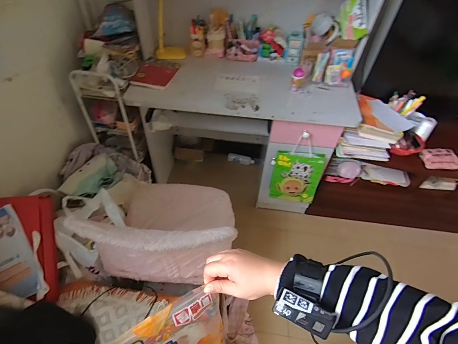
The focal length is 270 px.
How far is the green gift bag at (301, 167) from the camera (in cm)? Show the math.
Opposite edges: (304, 131), (304, 202)
True size ≈ 35.9 cm
Apparent size = 202 - 131 = 71 px
Distance = focal length · true size / apparent size = 270 · 35.9 / 71 = 136.5 cm
